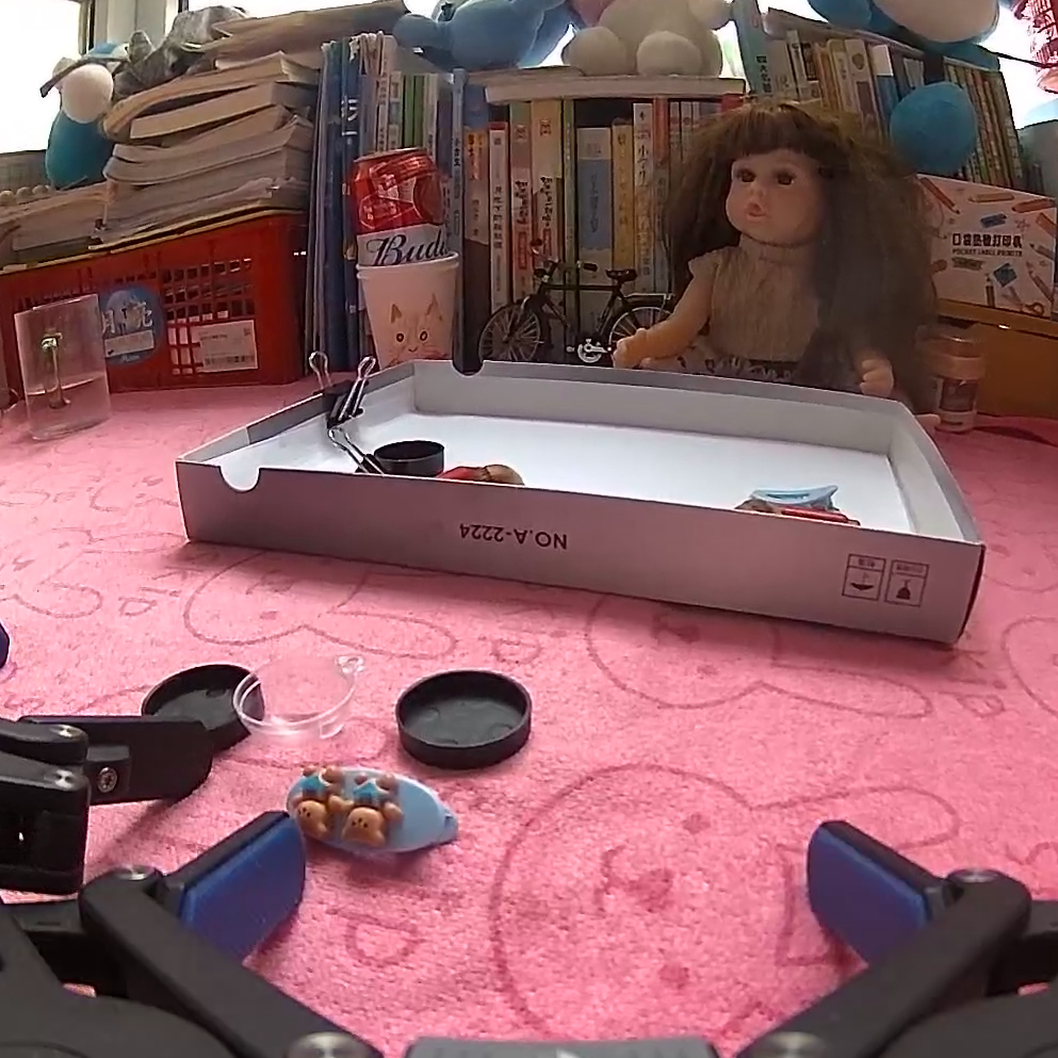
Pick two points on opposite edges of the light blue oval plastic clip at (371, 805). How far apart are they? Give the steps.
Actual span: about 1.8 cm
Edge pixels: (371, 768), (371, 853)
Span in pixels = 853 - 768 = 85 px
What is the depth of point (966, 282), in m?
0.504
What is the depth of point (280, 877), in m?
0.129
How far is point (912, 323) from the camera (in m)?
0.450
